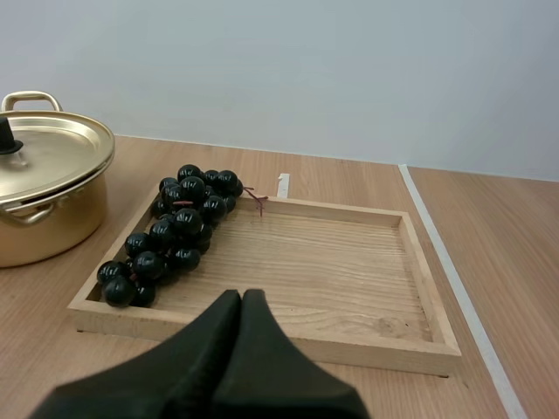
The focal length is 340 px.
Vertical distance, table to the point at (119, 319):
0.018 m
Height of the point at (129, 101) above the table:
0.053 m
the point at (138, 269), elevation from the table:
0.042 m
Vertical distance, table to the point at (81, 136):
0.068 m
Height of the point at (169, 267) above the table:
0.030 m
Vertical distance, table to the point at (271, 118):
0.048 m
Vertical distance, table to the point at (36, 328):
0.000 m
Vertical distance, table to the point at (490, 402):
0.000 m
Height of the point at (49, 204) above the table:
0.062 m
